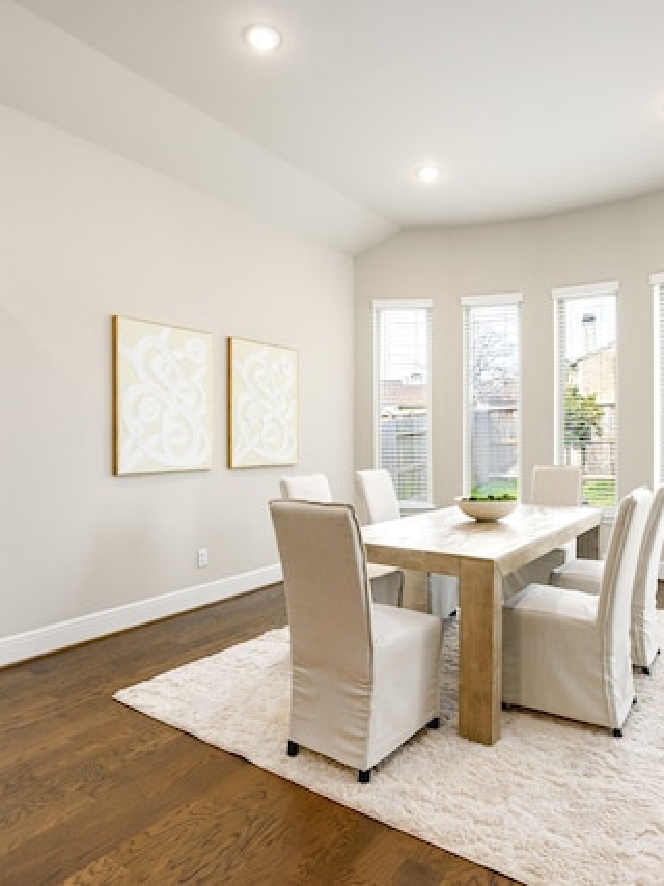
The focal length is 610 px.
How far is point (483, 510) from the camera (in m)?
3.14
